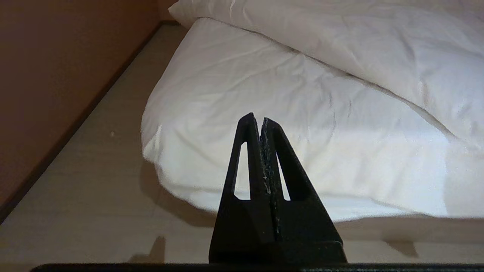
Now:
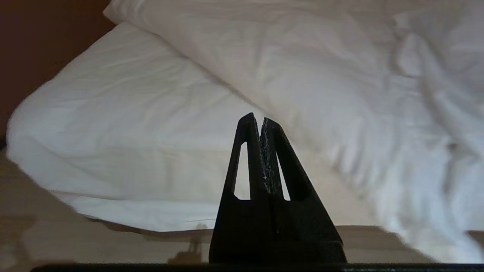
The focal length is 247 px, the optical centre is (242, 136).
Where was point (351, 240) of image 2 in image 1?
[439, 233]
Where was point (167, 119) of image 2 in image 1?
[314, 112]
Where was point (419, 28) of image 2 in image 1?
out of view
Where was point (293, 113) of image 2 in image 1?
[462, 105]
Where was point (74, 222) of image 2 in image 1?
[153, 218]
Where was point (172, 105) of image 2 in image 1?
[314, 99]
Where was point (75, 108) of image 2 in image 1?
[214, 101]
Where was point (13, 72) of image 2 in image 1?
[72, 70]
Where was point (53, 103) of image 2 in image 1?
[190, 97]
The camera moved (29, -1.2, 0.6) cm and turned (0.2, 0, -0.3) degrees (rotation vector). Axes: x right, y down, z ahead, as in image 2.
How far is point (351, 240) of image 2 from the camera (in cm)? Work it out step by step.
Same point in image 1: (439, 233)
Lens distortion: small
Corrected for the turn = (439, 233) rotated by (-0.2, 0, 0.3) degrees = (439, 235)
Parallax in x = 439 - 351 = 88 px
Pixels from centre = 439 - 242 = 197 px
Depth = (focal length * move right - pixels from centre * move ahead) / parallax = (247 * 29 - 197 * 0.6) / 88 = (7163 - 118.2) / 88 = 7044.8 / 88 = 80.1 cm
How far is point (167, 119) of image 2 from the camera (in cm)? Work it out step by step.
Same point in image 1: (314, 112)
Lens distortion: small
Corrected for the turn = (314, 112) rotated by (-0.2, 0, 0.3) degrees = (314, 113)
Parallax in x = 314 - 167 = 147 px
Pixels from centre = 314 - 242 = 72 px
Depth = (focal length * move right - pixels from centre * move ahead) / parallax = (247 * 29 - 72 * 0.6) / 147 = (7163 - 43.2) / 147 = 7119.8 / 147 = 48.4 cm
